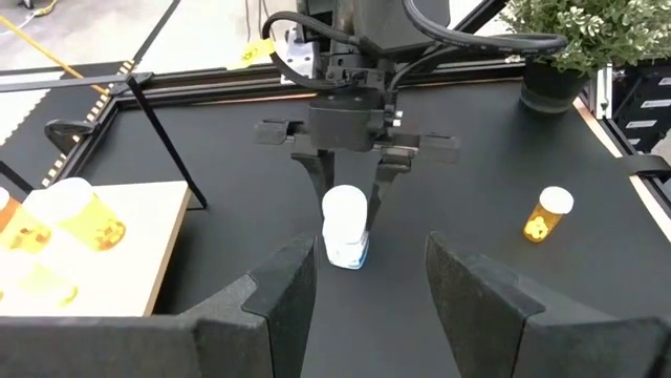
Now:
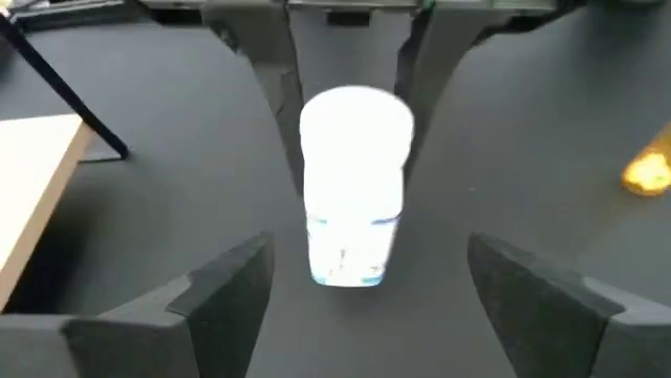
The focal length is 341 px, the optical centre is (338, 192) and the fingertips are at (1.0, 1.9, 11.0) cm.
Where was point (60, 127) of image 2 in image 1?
[174, 190]
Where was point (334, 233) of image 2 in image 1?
[342, 256]
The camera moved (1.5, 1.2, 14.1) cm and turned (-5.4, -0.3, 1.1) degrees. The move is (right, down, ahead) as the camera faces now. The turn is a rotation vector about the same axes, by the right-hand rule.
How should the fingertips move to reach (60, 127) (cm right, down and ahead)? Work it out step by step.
Match in image 1: (174, 190)
Lens distortion: small
With the camera's turn undone = (174, 190) rotated by (5.4, 0.3, -1.1) degrees = (175, 161)
Shift in x = 175 - 60 = 115 px
Pixels from centre = 175 - 338 = -163 px
Depth = (focal length * move right - pixels from centre * move ahead) / shift = (341 * 1.5 - (-163) * 14.1) / 115 = (511.5 - (-2298.3)) / 115 = 2809.8 / 115 = 24.4 cm
Right of the camera: about -20.2 cm
Down from the camera: about -4.7 cm
Offset = (right, down, depth) - fingertips = (-20.2, -4.7, 24.4) - (1.0, 1.9, 11.0) = (-21.2, -6.6, 13.4) cm
Between the fingers? no
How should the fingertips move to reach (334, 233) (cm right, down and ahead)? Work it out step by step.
Match in image 1: (342, 256)
Lens distortion: small, but there's too little parallax to triangulate reliably
Depth by eye: about 12.1 cm
Right of the camera = (x - centre x) * depth / focal length = (334 - 338) * 12.1 / 341 = -0.1 cm
Down from the camera = (y - centre y) * depth / focal length = (233 - 192) * 12.1 / 341 = 1.5 cm
Offset = (right, down, depth) - fingertips = (-0.1, 1.5, 12.1) - (1.0, 1.9, 11.0) = (-1.1, -0.4, 1.1) cm
Between the fingers? maybe
